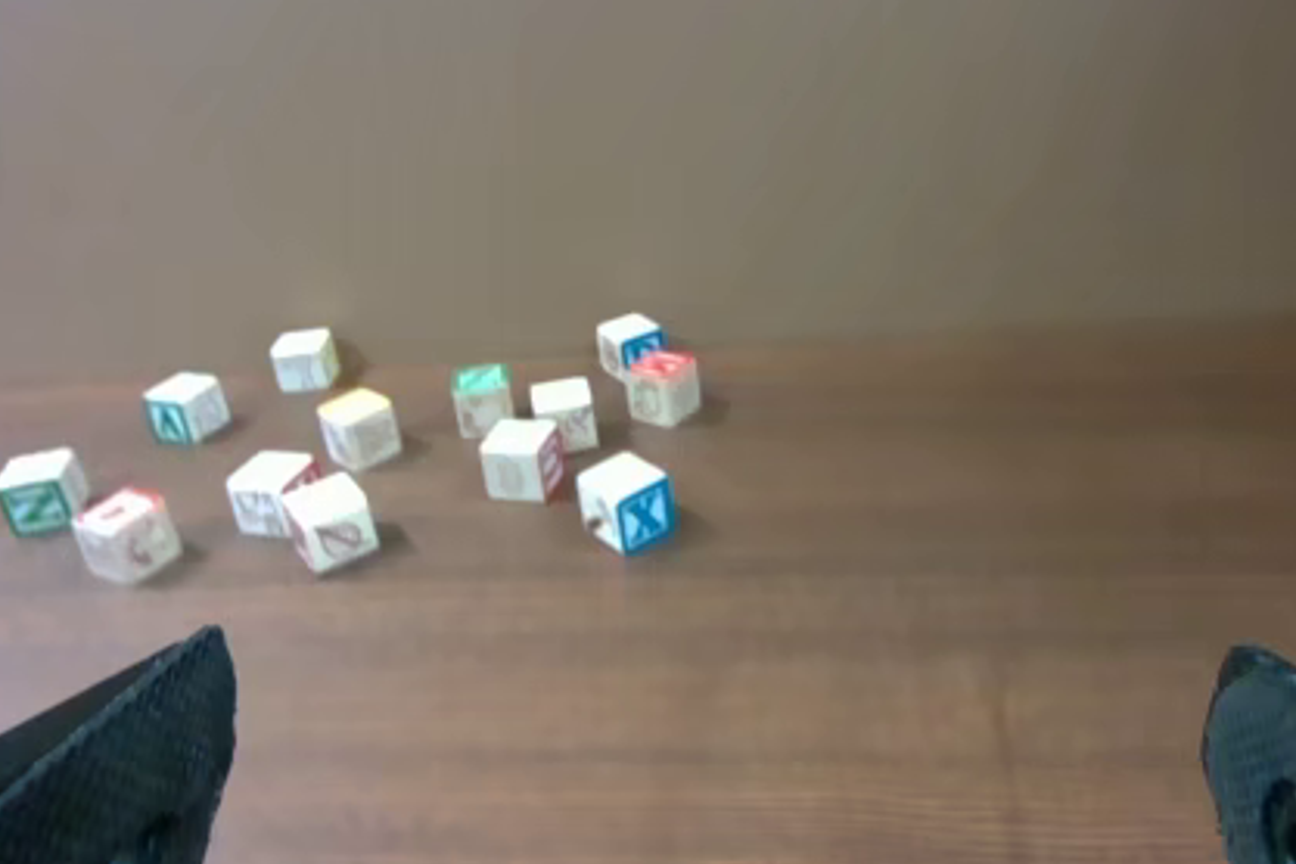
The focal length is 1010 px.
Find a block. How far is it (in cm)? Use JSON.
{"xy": [623, 486], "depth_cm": 44.9}
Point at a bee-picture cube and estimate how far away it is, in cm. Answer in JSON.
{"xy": [520, 449], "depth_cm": 49.4}
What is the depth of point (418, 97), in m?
0.598
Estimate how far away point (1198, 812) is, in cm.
30.6
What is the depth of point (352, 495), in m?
0.461
